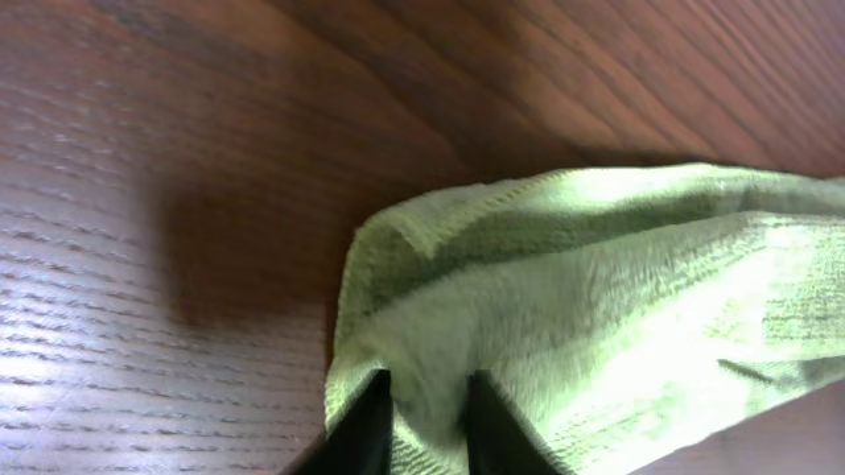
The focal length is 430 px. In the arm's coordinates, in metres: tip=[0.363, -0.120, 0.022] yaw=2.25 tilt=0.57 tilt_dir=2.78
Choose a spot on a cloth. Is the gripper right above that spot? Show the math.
Cloth: pixel (629, 285)
Going straight down, the gripper lands at: (421, 389)
Offset right in the picture ≈ 0.082 m
Offset up in the picture ≈ 0.011 m
Picture right, in the arm's axes = (cos(yaw), sin(yaw)) = (cos(2.25), sin(2.25)) = (-0.628, 0.778)
Picture up, in the arm's axes = (-sin(yaw), cos(yaw)) = (-0.778, -0.628)
Move = offset right · picture right + offset up · picture up = 0.082 · (-0.628, 0.778) + 0.011 · (-0.778, -0.628) = (-0.060, 0.057) m
New position = tip + move = (0.363, -0.120) + (-0.060, 0.057) = (0.303, -0.063) m
Length of the move = √((-0.060)² + 0.057²) = 0.083 m
Lined up (within 0.02 m)? 0.083 ≥ 0.02, so no
